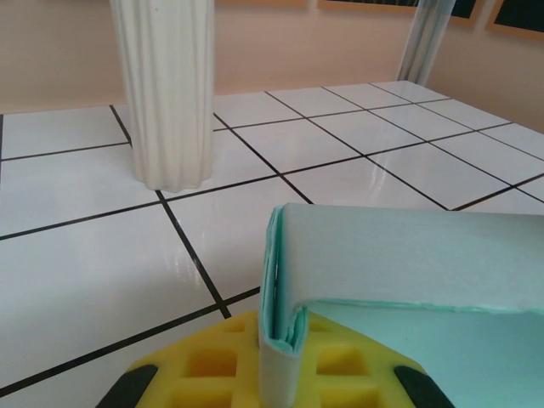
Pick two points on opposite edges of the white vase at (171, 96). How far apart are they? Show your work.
Actual size ≈ 5.5 cm
Endpoints: (126, 96), (212, 96)
Size in pixels = 212 - 126 = 86 px
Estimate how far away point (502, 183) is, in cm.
31.8
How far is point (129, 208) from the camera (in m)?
0.230
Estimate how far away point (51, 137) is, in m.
0.300
